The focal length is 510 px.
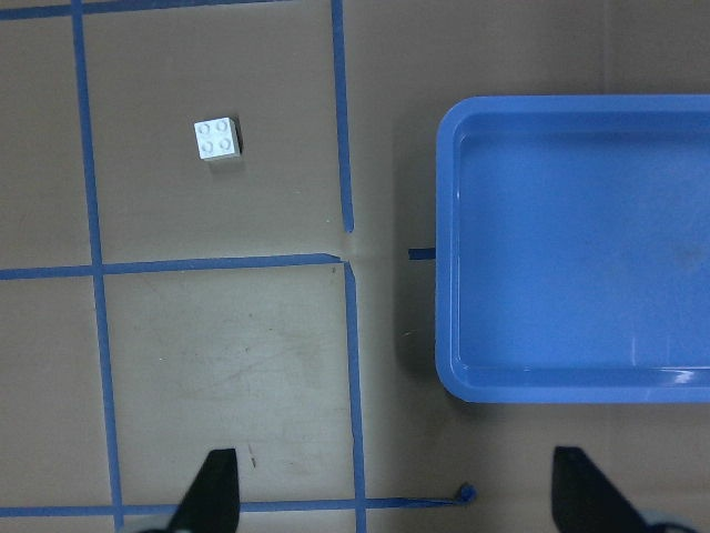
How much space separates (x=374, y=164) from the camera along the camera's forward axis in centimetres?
47.4

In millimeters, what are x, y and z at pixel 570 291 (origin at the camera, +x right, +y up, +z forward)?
(195, -24, 475)

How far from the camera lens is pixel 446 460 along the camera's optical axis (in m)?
0.493

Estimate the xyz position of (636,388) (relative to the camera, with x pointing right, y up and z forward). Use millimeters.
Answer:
(243, -108, 450)

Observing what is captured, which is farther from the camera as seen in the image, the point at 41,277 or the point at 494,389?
the point at 41,277

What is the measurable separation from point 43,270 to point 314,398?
0.945ft

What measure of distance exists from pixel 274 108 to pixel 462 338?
0.905 ft

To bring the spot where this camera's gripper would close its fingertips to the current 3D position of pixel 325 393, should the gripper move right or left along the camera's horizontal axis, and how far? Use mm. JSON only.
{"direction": "left", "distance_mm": 45}

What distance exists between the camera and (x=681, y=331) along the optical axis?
0.474 metres

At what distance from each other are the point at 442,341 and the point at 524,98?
220 millimetres

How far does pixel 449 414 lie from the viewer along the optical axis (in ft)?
1.607

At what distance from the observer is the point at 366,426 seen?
0.494 meters

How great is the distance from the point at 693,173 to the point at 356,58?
12.72 inches

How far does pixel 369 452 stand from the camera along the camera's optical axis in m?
0.495

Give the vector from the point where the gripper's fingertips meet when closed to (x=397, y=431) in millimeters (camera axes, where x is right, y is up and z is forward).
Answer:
(25, -101, 332)

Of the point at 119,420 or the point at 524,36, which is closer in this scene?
the point at 524,36

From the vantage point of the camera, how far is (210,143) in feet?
1.527

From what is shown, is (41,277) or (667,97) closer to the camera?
(667,97)

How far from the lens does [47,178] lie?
486 millimetres

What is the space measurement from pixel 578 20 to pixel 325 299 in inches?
13.39

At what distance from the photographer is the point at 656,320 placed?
47.4cm

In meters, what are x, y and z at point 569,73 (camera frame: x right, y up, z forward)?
(0.189, 0.173, 0.462)

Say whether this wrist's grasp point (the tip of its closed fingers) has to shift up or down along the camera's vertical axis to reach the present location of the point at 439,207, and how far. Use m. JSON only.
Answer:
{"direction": "up", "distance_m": 0.109}

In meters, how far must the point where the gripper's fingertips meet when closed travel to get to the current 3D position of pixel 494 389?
0.318

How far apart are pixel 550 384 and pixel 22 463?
0.517 meters
